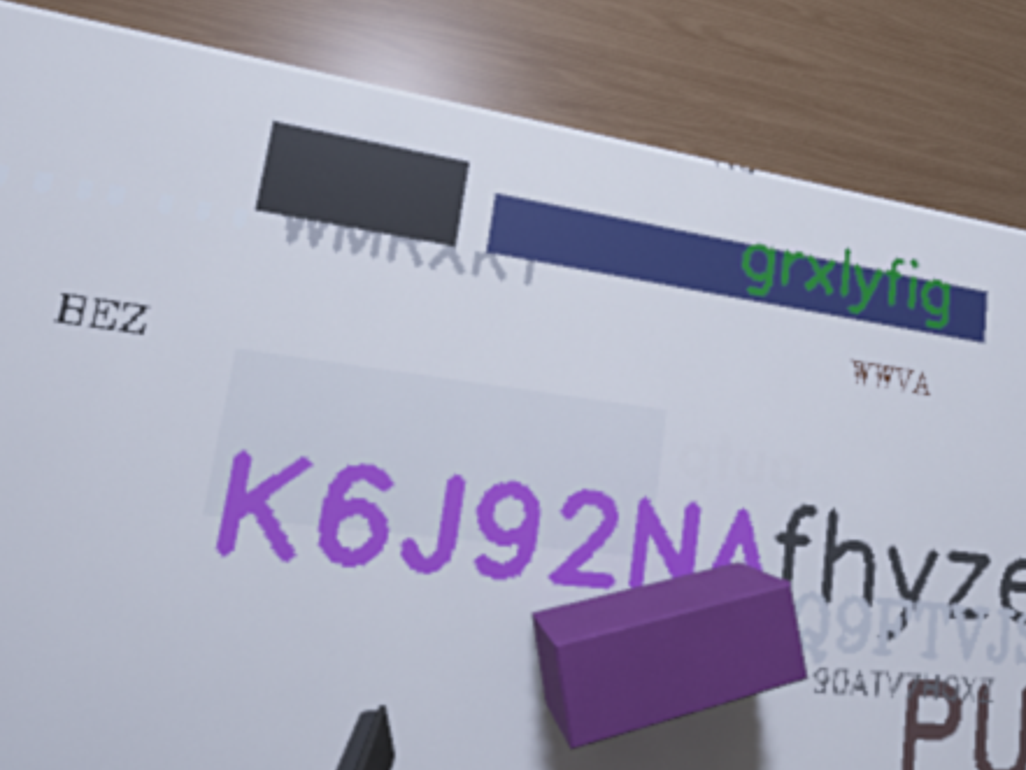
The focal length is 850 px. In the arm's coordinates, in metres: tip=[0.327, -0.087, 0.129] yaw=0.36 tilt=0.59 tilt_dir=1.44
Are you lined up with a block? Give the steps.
Block: at (666, 650)
Spot straight below the gripper: (588, 596)
Offset right in the picture ≈ 0.011 m
Offset up in the picture ≈ -0.006 m
Picture right, in the arm's axes = (cos(yaw), sin(yaw)) = (cos(0.36), sin(0.36)) = (0.936, 0.352)
Picture up, in the arm's axes = (-sin(yaw), cos(yaw)) = (-0.352, 0.936)
Move = offset right × picture right + offset up × picture up = 0.011 × (0.936, 0.352) + (-0.006) × (-0.352, 0.936) = (0.012, -0.002) m
Goal = tip + move = (0.327, -0.087) + (0.012, -0.002) = (0.339, -0.089) m
Distance to move = √(0.012² + (-0.002)²) = 0.012 m
Lined up (within 0.02 m)? 0.012 < 0.02, so yes
